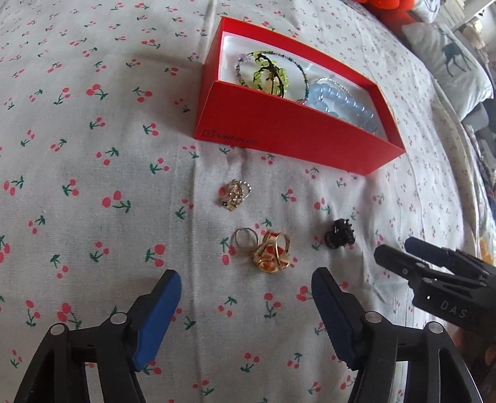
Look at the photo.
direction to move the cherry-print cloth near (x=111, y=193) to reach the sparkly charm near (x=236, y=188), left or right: right
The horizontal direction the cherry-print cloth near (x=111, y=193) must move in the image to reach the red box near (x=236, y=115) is right.
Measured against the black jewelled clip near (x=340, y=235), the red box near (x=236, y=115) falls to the left in the image.
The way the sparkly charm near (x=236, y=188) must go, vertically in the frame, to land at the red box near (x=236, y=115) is up.
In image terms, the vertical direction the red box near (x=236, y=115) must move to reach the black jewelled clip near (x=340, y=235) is down.
